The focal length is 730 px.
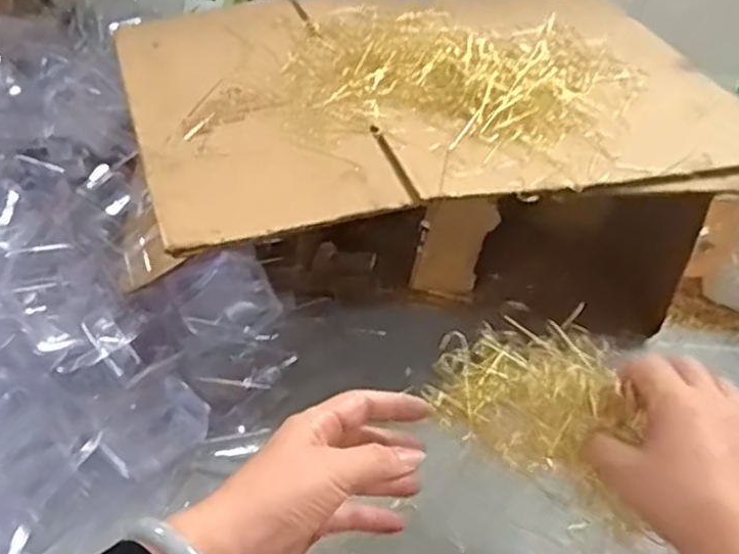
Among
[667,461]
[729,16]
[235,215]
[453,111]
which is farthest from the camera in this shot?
[729,16]

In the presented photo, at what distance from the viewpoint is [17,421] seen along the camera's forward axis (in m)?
0.491

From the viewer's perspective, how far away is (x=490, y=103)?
0.612 m

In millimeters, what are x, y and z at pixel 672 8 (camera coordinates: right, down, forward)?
(393, -351, 1044)

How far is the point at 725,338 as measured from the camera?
2.578 feet

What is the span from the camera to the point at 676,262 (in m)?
0.692

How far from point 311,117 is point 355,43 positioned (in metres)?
0.122

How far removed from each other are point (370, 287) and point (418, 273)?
0.060 metres

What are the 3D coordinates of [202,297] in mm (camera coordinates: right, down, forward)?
(-149, 19, 640)

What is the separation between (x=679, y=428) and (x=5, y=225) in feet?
1.584

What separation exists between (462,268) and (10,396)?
45.4 centimetres

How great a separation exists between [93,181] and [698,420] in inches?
20.95

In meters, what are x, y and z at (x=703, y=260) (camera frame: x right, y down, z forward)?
(0.400, -0.018, 0.944)

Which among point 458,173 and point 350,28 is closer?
point 458,173

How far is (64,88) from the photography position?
27.31 inches

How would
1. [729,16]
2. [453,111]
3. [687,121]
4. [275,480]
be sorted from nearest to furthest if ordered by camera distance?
[275,480]
[453,111]
[687,121]
[729,16]

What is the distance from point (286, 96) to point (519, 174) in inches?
7.91

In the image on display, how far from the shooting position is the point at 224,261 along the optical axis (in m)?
0.666

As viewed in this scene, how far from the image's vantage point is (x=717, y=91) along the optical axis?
0.711 meters

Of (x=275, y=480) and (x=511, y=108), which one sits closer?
(x=275, y=480)

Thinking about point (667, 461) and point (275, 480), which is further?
point (667, 461)

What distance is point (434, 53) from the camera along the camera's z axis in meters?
0.667

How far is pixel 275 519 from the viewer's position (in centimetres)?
33.3
